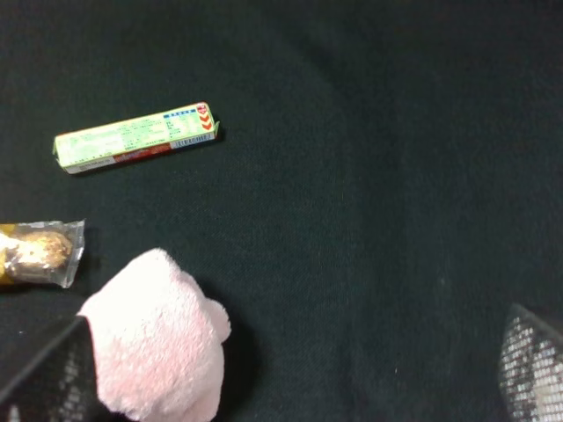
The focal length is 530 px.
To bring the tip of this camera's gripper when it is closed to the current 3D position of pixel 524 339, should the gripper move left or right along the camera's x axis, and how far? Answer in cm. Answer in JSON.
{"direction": "right", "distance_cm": 4.5}

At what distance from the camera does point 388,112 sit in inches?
19.09

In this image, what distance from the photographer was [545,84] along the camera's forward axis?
1.651ft

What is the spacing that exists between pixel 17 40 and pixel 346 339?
15.87 inches

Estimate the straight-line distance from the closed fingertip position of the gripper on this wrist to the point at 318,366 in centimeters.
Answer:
29.0

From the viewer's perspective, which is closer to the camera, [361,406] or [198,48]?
[361,406]

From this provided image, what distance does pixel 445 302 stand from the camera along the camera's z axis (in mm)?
419

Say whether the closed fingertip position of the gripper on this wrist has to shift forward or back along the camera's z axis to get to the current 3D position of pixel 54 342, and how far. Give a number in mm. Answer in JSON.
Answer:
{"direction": "back", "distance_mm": 18}

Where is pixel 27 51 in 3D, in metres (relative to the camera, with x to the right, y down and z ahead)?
(-0.233, -0.152, 0.495)

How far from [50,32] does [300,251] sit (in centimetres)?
31.7

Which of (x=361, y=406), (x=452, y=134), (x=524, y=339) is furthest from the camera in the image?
(x=452, y=134)

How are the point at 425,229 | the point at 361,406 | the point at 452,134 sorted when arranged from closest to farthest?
the point at 361,406 → the point at 425,229 → the point at 452,134

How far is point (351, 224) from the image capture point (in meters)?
0.441

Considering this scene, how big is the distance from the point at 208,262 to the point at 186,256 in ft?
0.058

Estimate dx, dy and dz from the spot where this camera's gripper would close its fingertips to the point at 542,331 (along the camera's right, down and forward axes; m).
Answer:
(0.047, -0.007, -0.013)

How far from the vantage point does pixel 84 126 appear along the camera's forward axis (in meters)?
0.467

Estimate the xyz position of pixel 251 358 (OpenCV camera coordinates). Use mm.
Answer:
(-22, 107, 398)

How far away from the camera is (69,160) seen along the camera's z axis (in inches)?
17.12

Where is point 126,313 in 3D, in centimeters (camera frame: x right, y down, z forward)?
(-9.6, 6.1, 33.2)

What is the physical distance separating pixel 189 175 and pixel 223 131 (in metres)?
0.052

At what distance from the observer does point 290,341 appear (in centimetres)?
40.3

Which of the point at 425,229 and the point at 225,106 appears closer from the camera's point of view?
the point at 425,229

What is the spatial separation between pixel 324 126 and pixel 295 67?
0.225 feet

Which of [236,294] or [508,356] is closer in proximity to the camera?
[508,356]

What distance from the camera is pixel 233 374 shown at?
1.289ft

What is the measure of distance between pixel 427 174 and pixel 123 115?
27.3 cm

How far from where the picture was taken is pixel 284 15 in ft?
1.721
